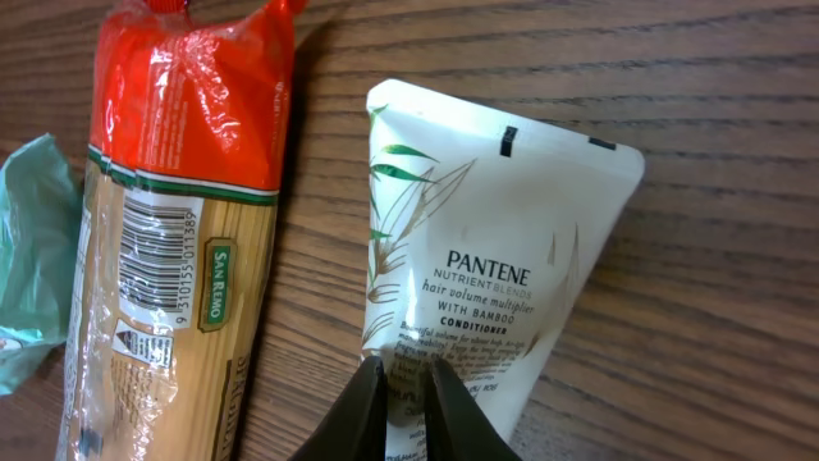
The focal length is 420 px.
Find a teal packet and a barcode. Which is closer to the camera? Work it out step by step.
Teal packet: pixel (41, 197), depth ≈ 15.9 cm
Barcode: pixel (158, 243), depth ≈ 13.1 cm
Depths: 13.1 < 15.9
Answer: barcode
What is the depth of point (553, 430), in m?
0.134
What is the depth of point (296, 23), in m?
0.152
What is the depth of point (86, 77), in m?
0.194
